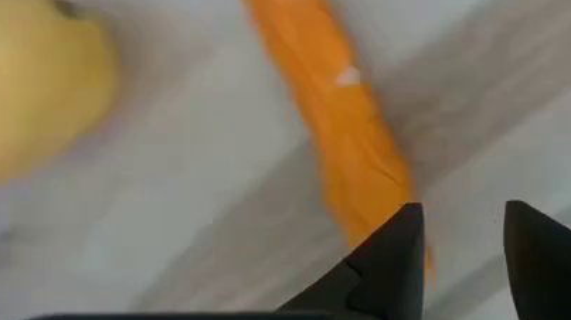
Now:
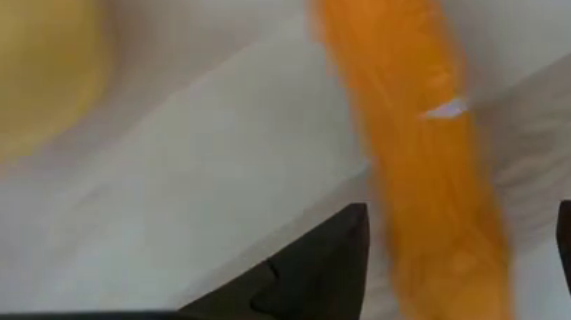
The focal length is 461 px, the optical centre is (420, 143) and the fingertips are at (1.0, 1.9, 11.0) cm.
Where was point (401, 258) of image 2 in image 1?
[332, 186]
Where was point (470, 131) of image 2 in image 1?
[367, 94]
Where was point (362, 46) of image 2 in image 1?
[287, 43]
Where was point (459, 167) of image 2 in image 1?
[362, 118]
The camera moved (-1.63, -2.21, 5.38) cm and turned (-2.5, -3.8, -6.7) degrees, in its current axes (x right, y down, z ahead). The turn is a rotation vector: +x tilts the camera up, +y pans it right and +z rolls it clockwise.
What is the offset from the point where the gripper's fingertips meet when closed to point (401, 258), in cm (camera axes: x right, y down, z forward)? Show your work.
Same point in image 1: (332, 186)
Lens distortion: small
Corrected for the turn = (332, 186) rotated by (2.5, 3.8, 6.7) degrees = (360, 157)
Parallax in y = 157 − 258 = -101 px
Pixels from centre = 157 − 143 = 14 px
Depth = (focal length × move down − pixels from centre × move ahead) ÷ parallax = (461 × (-2.21) − 14 × 5.38) ÷ (-101) = (-1018.81 − 75.32) ÷ (-101) = -1094.13 ÷ (-101) = 10.8 cm
Right of the camera = (x − centre x) × depth ÷ focal length = (401 − 420) × 10.8 ÷ 461 = -0.4 cm
Down from the camera = (y − centre y) × depth ÷ focal length = (258 − 143) × 10.8 ÷ 461 = 2.7 cm
From the fingertips = (right, down, depth) − fingertips = (-0.4, 2.7, 10.8) − (1.0, 1.9, 11.0) = (-1.4, 0.8, -0.2) cm
Between the fingers? yes
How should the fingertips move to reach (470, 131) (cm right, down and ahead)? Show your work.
Same point in image 1: (367, 94)
Lens distortion: small
Corrected for the turn = (367, 94) rotated by (2.5, 3.8, 6.7) degrees = (405, 70)
Parallax in x = 405 − 470 = -65 px
Pixels from centre = 405 − 420 = -15 px
Depth = (focal length × move right − pixels from centre × move ahead) ÷ parallax = (461 × (-1.63) − (-15) × 5.38) ÷ (-65) = (-751.43 − (-80.7)) ÷ (-65) = -670.73 ÷ (-65) = 10.3 cm
Right of the camera = (x − centre x) × depth ÷ focal length = (470 − 420) × 10.3 ÷ 461 = 1.1 cm
Down from the camera = (y − centre y) × depth ÷ focal length = (131 − 143) × 10.3 ÷ 461 = -0.3 cm
From the fingertips = (right, down, depth) − fingertips = (1.1, -0.3, 10.3) − (1.0, 1.9, 11.0) = (0.1, -2.2, -0.7) cm
Between the fingers? no
